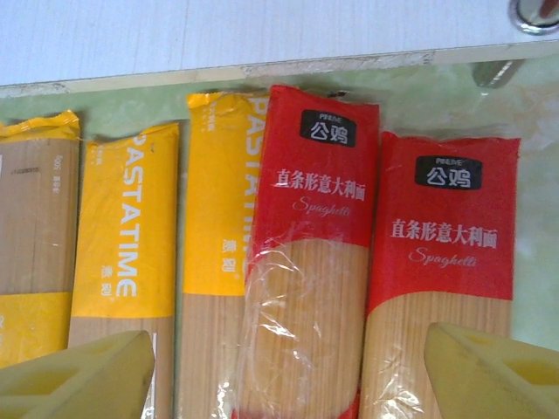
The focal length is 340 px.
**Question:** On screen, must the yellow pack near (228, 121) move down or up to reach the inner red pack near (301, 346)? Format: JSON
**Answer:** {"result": "down"}

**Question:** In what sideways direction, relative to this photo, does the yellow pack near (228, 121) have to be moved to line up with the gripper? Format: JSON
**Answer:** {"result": "right"}

